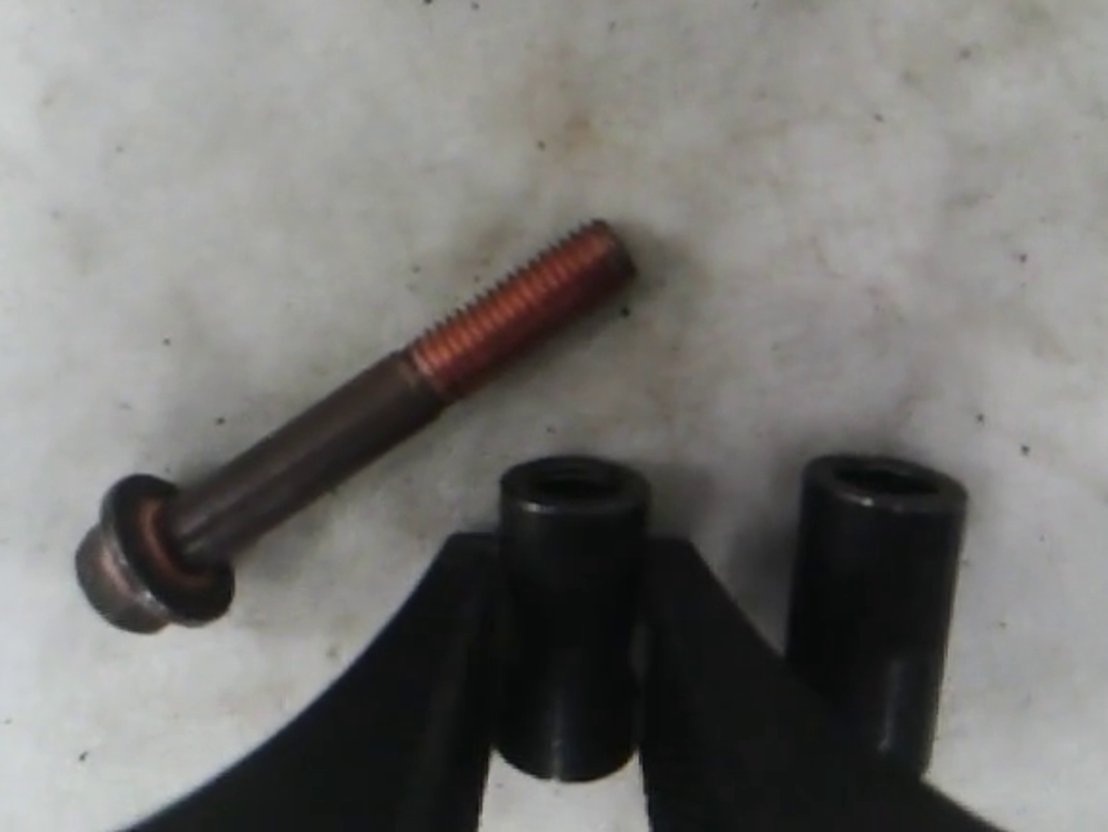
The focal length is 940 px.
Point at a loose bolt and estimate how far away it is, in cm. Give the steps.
Pixel: (353, 422)
Endpoints: (85, 595), (543, 342)
Size in pixels = sqrt((543 - 85)^2 + (595 - 342)^2) = 523 px
True size: about 6.0 cm
Distance = focal length * true size / size in pixels = 940 * 6.0 / 523 = 10.8 cm
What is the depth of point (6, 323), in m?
0.118
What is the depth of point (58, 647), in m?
0.128
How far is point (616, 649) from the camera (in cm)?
10.6
